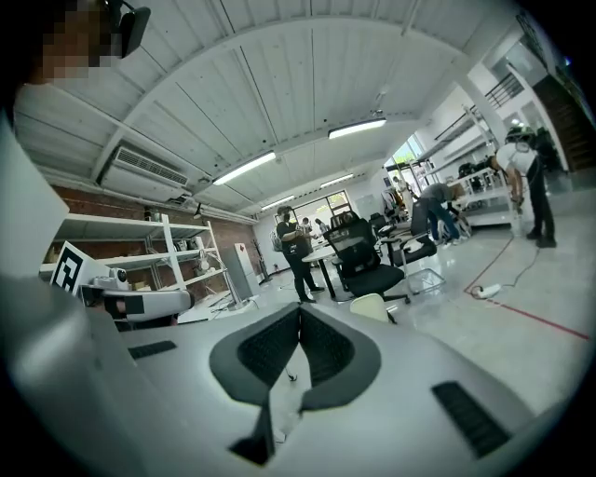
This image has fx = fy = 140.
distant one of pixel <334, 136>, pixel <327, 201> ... pixel <327, 201>
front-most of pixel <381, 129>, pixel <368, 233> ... pixel <368, 233>
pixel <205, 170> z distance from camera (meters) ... 2.26
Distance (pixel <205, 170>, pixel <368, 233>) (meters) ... 2.96
